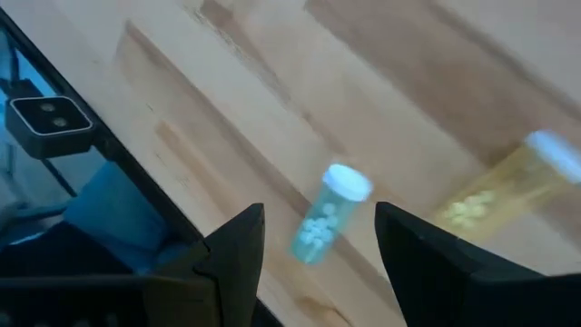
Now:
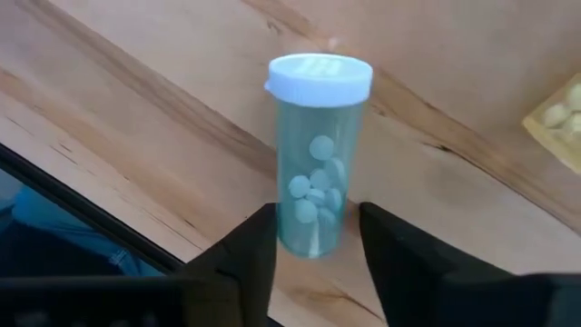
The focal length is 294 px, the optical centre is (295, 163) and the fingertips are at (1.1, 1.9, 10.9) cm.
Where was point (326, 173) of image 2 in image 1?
[326, 221]
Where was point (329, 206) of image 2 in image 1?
[321, 238]
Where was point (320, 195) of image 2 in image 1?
[317, 231]
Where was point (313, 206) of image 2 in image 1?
[312, 236]
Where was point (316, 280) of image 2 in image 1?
[318, 293]
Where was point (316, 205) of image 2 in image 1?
[313, 236]
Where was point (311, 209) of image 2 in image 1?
[311, 237]
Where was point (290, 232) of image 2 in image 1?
[299, 249]
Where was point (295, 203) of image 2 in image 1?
[303, 232]
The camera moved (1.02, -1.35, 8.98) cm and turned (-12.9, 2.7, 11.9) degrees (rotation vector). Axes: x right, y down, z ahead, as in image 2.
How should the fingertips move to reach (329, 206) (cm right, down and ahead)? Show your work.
Same point in image 1: (321, 238)
Lens distortion: small
With the camera's turn undone = (321, 238) rotated by (12.9, -2.7, -11.9) degrees = (314, 165)
Disparity in y = 165 - 206 = -41 px
Pixels from centre = 165 - 163 = 2 px
Depth = (focal length · move down - pixels from centre · move ahead) / disparity = (294 · (-1.35) - 2 · 8.98) / (-41) = (-396.9 - 17.96) / (-41) = -414.86 / (-41) = 10.1 cm
Right of the camera = (x - centre x) · depth / focal length = (329 - 295) · 10.1 / 294 = 1.2 cm
Down from the camera = (y - centre y) · depth / focal length = (206 - 163) · 10.1 / 294 = 1.5 cm
Offset = (right, down, depth) - fingertips = (1.2, 1.5, 10.1) - (1.1, 1.9, 10.9) = (0.1, -0.4, -0.8) cm
Between the fingers? yes
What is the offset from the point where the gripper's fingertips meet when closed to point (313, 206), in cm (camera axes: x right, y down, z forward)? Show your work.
Same point in image 1: (312, 236)
Lens distortion: small
With the camera's turn undone = (312, 236) rotated by (12.9, -2.7, -11.9) degrees = (305, 165)
Disparity in y = 165 - 206 = -41 px
Pixels from centre = 165 - 163 = 2 px
Depth = (focal length · move down - pixels from centre · move ahead) / disparity = (294 · (-1.35) - 2 · 8.98) / (-41) = (-396.9 - 17.96) / (-41) = -414.86 / (-41) = 10.1 cm
Right of the camera = (x - centre x) · depth / focal length = (313 - 295) · 10.1 / 294 = 0.6 cm
Down from the camera = (y - centre y) · depth / focal length = (206 - 163) · 10.1 / 294 = 1.5 cm
Offset = (right, down, depth) - fingertips = (0.6, 1.5, 10.1) - (1.1, 1.9, 10.9) = (-0.5, -0.4, -0.8) cm
Between the fingers? yes
